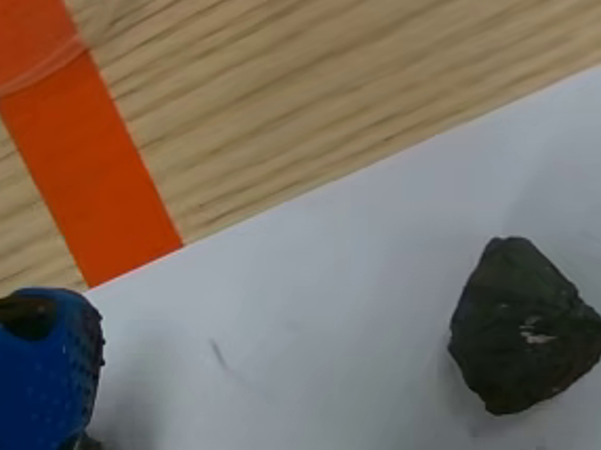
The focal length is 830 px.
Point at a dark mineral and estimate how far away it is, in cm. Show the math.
Pixel: (528, 339)
Edge pixels: (465, 377), (567, 280)
Size in pixels = √((567 - 465)² + (377 - 280)²) = 141 px
Physical size ≈ 2.1 cm
Distance = focal length · physical size / size in pixels = 830 · 2.1 / 141 = 12.4 cm
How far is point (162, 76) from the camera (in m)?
0.136
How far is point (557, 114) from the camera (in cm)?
13.0
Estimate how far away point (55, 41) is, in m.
0.137
